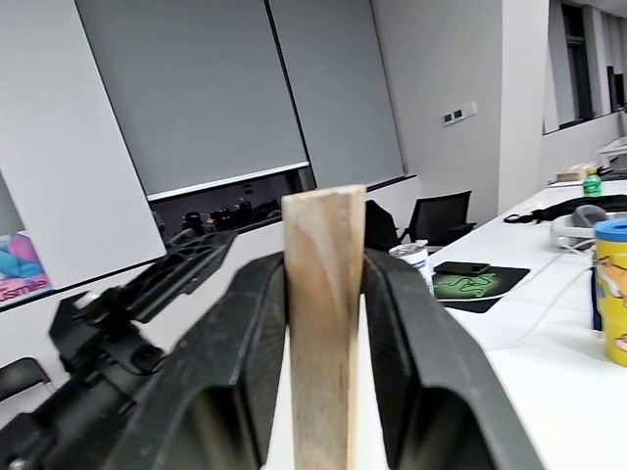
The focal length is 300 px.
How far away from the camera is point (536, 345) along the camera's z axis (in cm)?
53.1

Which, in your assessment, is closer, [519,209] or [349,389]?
[349,389]

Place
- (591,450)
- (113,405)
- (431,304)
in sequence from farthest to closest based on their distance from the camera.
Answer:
(591,450)
(113,405)
(431,304)

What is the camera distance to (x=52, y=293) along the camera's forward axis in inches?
51.71

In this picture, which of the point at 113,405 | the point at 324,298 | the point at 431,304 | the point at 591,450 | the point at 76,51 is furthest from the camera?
the point at 76,51

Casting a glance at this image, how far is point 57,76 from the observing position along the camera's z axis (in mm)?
1282

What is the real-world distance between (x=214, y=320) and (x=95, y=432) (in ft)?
0.434

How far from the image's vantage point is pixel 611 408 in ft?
1.229

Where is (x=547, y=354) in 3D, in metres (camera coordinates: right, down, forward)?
(0.382, 0.178, 0.500)

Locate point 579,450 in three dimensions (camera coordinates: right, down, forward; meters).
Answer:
(0.299, 0.233, 0.335)

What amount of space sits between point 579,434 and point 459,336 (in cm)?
45.9

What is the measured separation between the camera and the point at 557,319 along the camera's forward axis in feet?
1.916

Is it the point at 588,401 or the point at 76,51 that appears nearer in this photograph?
the point at 588,401

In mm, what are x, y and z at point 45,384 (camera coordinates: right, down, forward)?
(-1088, 539, 1174)

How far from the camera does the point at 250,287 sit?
75 mm

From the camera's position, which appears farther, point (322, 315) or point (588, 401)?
point (588, 401)

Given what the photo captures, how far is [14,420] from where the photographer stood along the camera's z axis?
126mm

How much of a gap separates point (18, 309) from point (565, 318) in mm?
1861

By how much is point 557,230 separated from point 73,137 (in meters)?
1.893

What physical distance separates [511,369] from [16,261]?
1.773 meters

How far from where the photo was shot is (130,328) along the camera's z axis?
6.46 inches

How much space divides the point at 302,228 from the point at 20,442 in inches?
6.03

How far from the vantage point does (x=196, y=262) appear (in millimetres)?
180
